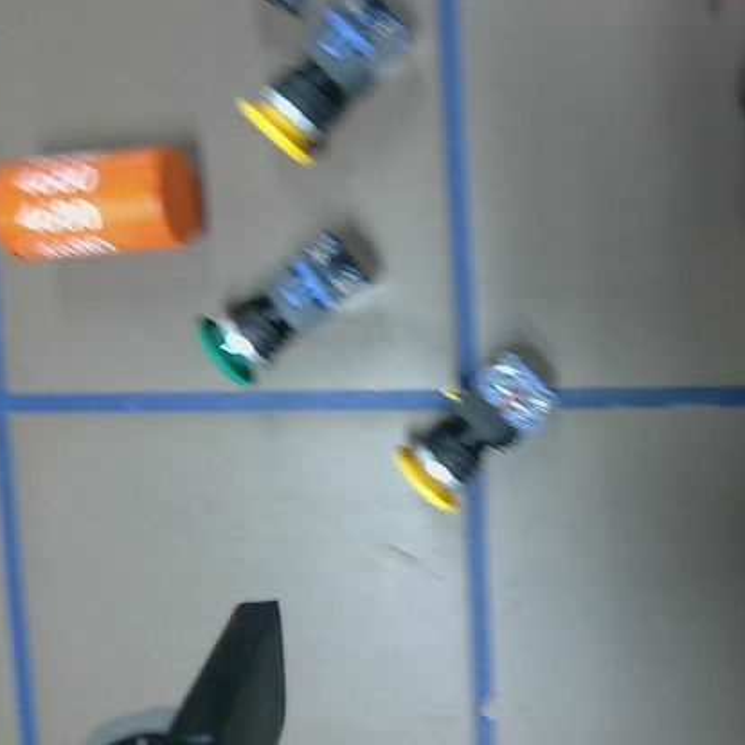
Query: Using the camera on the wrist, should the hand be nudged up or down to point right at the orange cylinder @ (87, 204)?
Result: up
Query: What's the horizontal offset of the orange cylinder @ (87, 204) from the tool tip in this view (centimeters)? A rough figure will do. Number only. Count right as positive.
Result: -19
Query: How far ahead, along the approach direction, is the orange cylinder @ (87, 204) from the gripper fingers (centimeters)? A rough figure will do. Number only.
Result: 23
